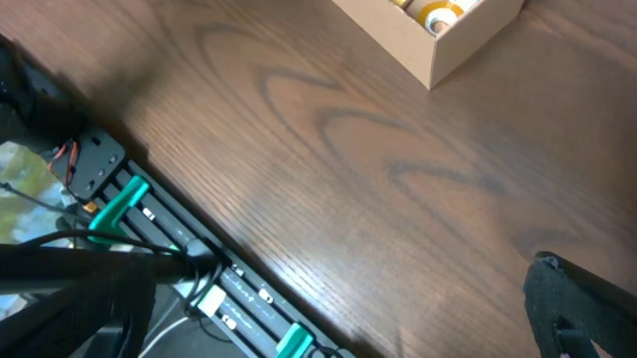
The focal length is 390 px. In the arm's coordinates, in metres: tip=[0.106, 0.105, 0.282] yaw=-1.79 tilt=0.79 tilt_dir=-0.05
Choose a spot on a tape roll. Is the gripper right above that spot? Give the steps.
Tape roll: at (440, 14)
Where the gripper would land: (387, 282)
Gap right in the image ~ 0.070 m
Gap up in the image ~ 0.278 m
Image right, in the arm's axes = (cos(yaw), sin(yaw)) = (cos(-1.79), sin(-1.79)) = (-0.217, -0.976)
Image up, in the arm's axes = (-sin(yaw), cos(yaw)) = (0.976, -0.217)
Move = gap right * image right + gap up * image up = 0.070 * (-0.217, -0.976) + 0.278 * (0.976, -0.217) = (0.256, -0.129) m
Goal = tip + move = (0.106, 0.105) + (0.256, -0.129) = (0.362, -0.024) m
Distance to move = sqrt(0.256**2 + (-0.129)**2) = 0.287 m
Lined up (within 0.02 m)? 0.287 >= 0.02, so no
